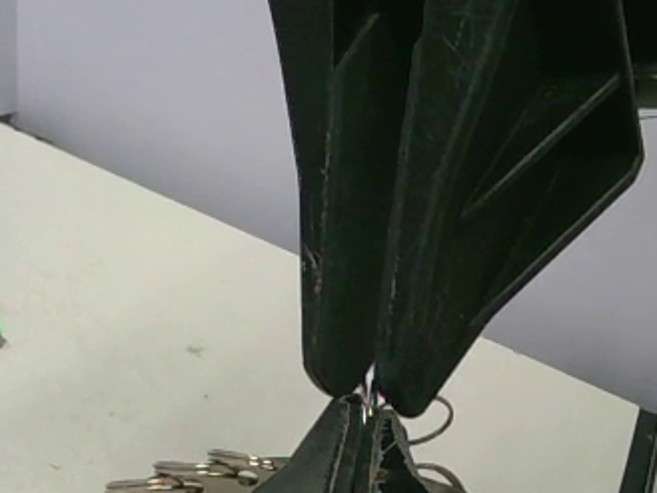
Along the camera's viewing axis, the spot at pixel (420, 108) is 13.7 cm out.
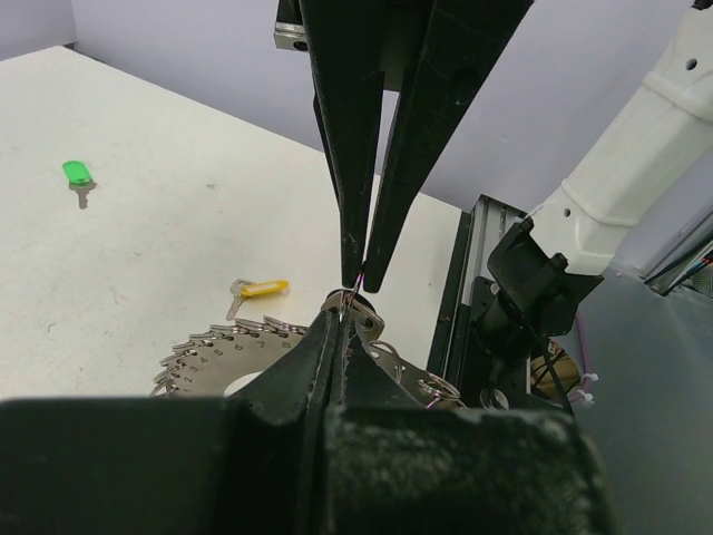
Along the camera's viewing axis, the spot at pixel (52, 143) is 52.5 cm out.
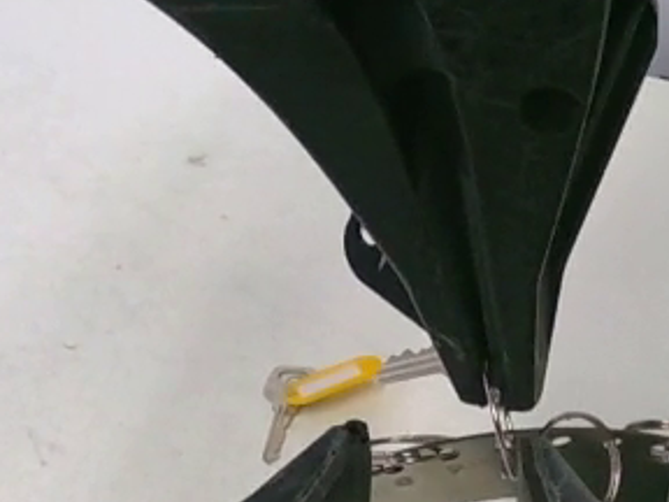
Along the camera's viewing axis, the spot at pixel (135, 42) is 64.4 cm out.
